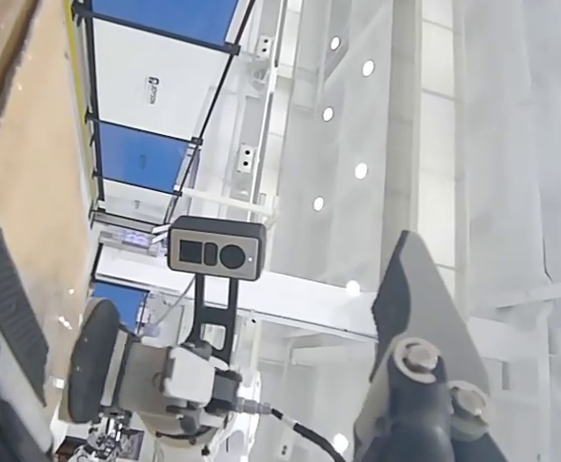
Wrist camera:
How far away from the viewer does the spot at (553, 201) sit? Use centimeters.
436.3 centimeters.
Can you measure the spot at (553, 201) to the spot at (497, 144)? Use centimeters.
79.7 centimeters.
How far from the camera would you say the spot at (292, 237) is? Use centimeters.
635.4 centimeters.
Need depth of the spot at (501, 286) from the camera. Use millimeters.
4720 millimeters.
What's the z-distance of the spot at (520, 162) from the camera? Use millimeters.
4621 millimeters.
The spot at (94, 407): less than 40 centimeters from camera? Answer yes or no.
Yes.
